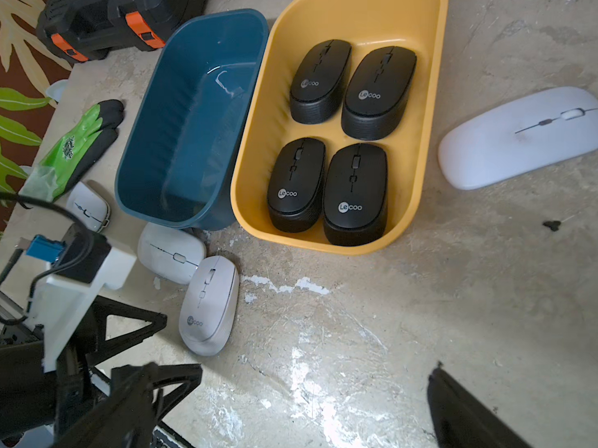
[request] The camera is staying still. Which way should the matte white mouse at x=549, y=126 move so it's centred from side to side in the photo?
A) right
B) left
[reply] B)
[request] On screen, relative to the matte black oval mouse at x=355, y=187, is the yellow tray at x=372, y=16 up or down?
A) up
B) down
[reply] A)
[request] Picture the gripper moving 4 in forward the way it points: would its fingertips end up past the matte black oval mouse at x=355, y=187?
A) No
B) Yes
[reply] A)
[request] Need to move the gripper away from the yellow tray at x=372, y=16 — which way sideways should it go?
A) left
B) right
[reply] A)
